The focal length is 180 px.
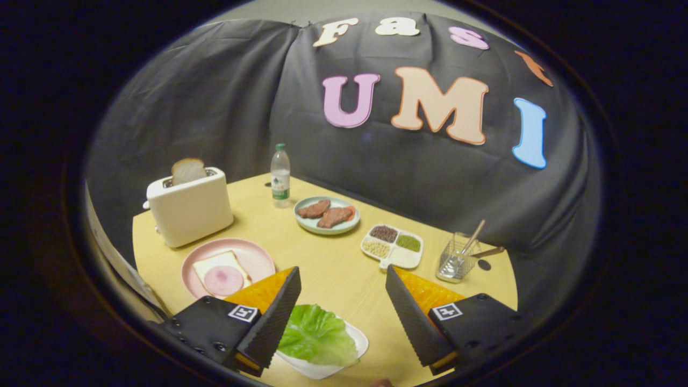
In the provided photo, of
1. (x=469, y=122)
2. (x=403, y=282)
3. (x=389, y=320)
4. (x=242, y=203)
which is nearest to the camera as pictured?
(x=403, y=282)

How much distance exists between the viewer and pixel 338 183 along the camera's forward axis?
2.713 feet

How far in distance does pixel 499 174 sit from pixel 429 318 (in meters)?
0.636

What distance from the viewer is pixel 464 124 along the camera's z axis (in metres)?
0.454

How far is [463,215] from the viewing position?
0.566 m

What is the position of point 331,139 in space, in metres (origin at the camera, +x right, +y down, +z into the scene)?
(-0.082, -0.318, 0.753)

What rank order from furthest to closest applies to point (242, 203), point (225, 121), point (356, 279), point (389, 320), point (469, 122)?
point (225, 121)
point (242, 203)
point (469, 122)
point (356, 279)
point (389, 320)

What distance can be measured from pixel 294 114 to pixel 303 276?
866 millimetres

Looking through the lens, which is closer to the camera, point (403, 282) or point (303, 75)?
point (403, 282)

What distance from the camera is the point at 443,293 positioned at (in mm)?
87

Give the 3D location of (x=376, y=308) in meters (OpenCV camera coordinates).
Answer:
(0.053, 0.242, 0.279)

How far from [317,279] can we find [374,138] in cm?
59.2

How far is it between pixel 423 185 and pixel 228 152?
98.4 cm

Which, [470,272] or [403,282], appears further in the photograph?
[470,272]

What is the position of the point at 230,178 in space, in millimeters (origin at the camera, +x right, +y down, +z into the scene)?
(-689, -145, 845)

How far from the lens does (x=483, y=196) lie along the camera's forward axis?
500 mm

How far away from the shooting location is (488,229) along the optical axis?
1.674ft

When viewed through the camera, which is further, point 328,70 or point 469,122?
point 328,70

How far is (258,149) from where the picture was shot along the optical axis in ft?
2.998

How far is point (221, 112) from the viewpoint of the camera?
60.6 cm

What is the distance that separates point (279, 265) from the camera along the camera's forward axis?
13.78 inches

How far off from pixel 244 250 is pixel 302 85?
2.949ft

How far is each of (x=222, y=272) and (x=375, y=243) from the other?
0.374m
